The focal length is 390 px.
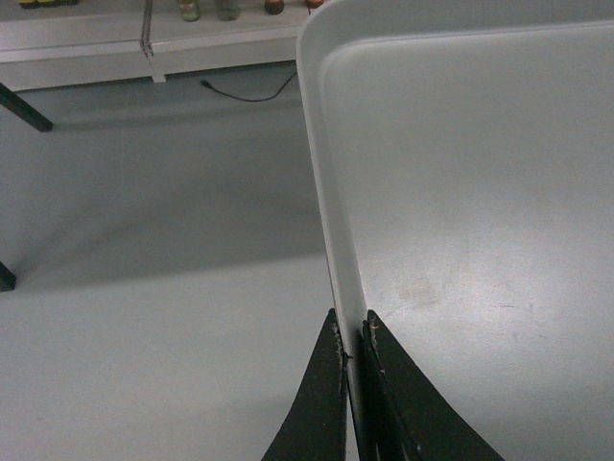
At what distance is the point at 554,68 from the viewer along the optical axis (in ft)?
0.466

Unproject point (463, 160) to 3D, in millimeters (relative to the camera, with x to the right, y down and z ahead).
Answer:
(48, -25, 124)

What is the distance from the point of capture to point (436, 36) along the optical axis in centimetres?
15.1

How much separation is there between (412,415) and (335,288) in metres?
0.035

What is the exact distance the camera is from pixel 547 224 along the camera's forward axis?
0.394 ft

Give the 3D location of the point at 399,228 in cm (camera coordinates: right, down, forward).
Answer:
(2.5, -0.3, 11.5)

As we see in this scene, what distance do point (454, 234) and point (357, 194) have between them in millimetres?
33

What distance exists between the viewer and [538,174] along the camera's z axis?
12.4cm

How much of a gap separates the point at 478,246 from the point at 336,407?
74mm

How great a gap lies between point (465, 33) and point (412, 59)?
0.089 ft

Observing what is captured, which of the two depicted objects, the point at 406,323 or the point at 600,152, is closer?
the point at 406,323

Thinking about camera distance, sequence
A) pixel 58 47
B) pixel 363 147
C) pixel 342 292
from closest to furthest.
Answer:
pixel 342 292 → pixel 363 147 → pixel 58 47

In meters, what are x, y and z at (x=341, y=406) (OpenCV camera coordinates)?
(0.005, 0.030, 0.068)

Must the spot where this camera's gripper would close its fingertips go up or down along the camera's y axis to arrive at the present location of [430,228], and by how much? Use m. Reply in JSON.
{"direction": "up", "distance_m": 0.025}

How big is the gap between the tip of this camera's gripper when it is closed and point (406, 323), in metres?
0.017

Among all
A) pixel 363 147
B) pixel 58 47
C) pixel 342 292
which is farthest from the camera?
pixel 58 47

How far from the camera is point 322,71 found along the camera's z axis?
0.142 m

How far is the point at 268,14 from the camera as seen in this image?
1269mm

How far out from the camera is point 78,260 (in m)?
1.030

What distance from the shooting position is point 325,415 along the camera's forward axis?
0.067 meters

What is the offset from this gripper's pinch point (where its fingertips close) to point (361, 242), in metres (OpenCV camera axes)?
(0.005, -0.021, 0.008)

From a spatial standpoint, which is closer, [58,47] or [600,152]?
[600,152]

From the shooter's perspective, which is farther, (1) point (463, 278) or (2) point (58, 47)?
(2) point (58, 47)

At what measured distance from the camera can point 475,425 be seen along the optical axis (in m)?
0.081

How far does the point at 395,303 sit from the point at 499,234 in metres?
0.042

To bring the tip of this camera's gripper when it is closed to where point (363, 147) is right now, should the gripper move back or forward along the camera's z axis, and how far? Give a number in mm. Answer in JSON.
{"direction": "forward", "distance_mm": 25}

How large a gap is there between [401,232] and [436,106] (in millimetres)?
51
